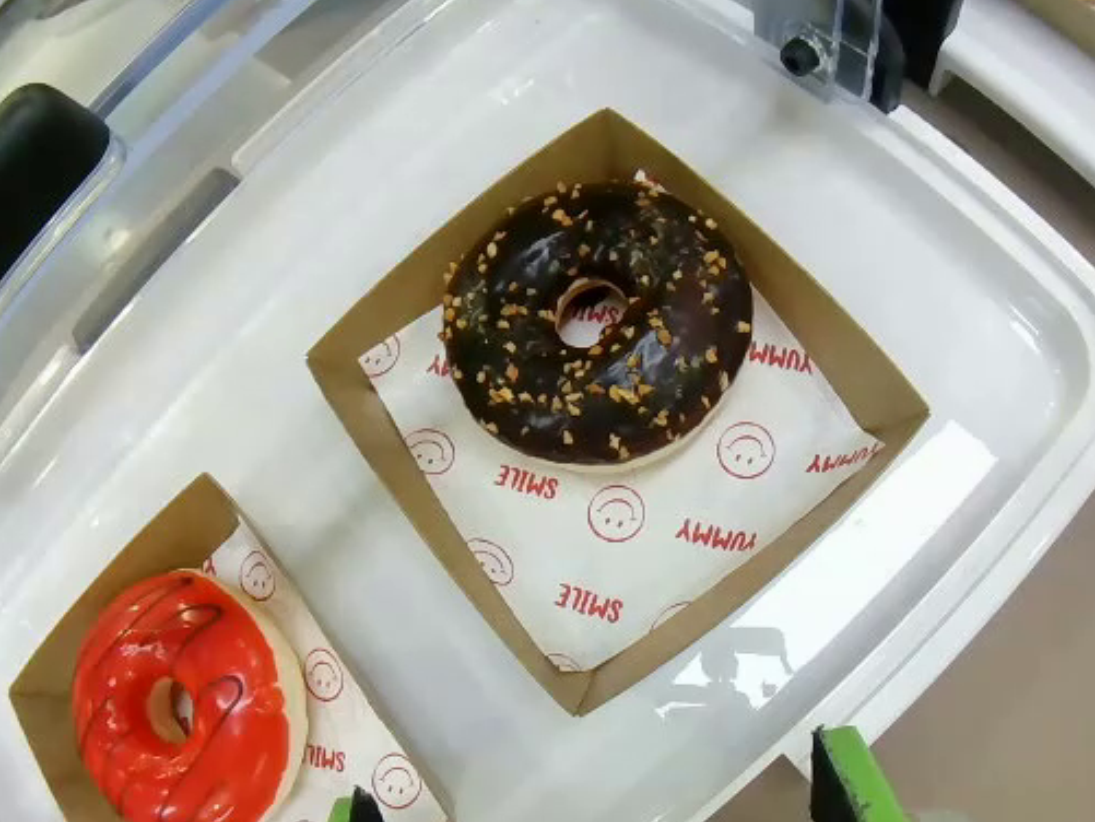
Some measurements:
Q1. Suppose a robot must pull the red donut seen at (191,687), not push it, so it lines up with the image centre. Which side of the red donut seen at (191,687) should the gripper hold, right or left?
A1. Right.

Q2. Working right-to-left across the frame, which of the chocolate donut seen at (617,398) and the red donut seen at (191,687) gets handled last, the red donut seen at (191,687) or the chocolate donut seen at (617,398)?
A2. The red donut.

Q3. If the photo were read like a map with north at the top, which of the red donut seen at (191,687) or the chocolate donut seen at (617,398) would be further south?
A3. The red donut.

